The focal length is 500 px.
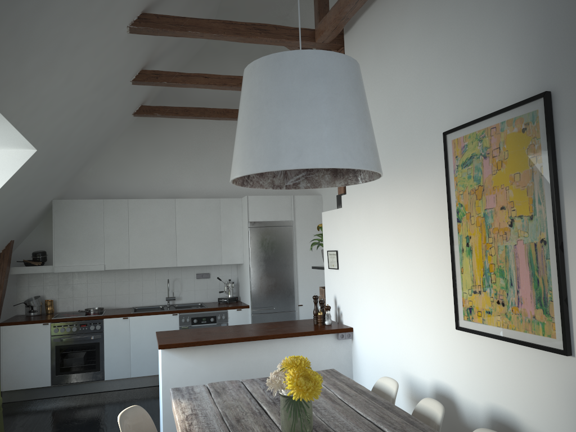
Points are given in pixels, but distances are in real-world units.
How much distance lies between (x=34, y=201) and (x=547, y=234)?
5189mm

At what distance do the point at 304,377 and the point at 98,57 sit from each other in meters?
3.13

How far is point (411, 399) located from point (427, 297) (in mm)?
785

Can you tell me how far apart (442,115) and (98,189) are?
5.17 metres

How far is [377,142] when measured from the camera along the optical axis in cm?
392

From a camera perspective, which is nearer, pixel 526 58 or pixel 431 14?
pixel 526 58

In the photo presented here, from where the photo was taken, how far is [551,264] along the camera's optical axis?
2253mm

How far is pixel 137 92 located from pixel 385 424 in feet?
16.2

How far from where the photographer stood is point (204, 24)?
4237 mm

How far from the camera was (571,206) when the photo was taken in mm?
2175

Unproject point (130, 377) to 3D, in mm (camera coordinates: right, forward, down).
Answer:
(-1934, 6113, 1982)

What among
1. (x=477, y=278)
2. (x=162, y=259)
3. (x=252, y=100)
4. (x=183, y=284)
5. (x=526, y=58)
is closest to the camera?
(x=252, y=100)

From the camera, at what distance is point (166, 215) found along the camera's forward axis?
6.61 meters

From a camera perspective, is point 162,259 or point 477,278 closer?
point 477,278

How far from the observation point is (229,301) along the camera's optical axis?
22.6ft

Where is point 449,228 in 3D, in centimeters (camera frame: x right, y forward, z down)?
(96, 298, 8)

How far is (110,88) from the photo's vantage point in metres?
4.92

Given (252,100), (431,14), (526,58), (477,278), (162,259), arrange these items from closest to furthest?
(252,100)
(526,58)
(477,278)
(431,14)
(162,259)

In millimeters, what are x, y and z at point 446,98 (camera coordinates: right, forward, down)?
(967, 3035, -714)

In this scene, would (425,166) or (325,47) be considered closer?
(425,166)

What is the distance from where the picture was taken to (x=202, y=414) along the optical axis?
2646 millimetres

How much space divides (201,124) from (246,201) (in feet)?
4.98

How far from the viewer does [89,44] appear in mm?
3649
